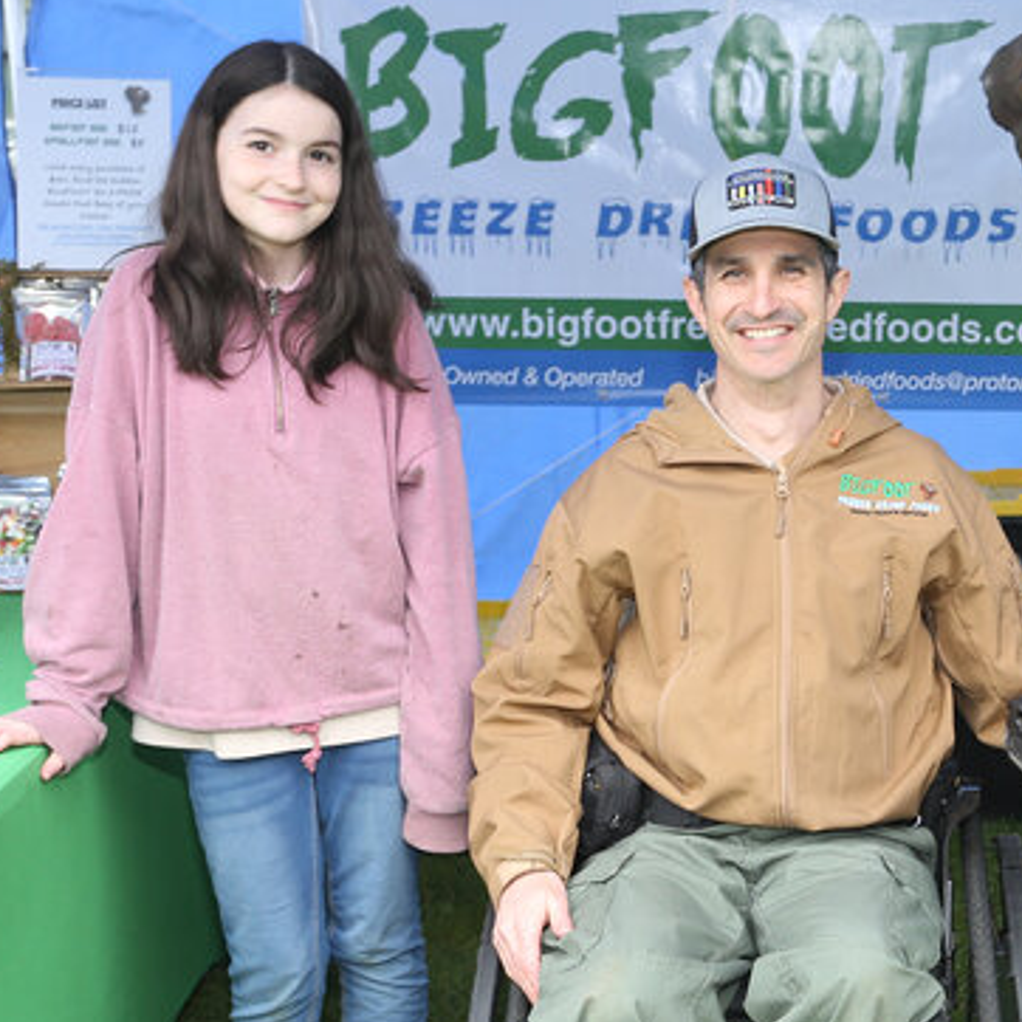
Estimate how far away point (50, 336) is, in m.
3.69
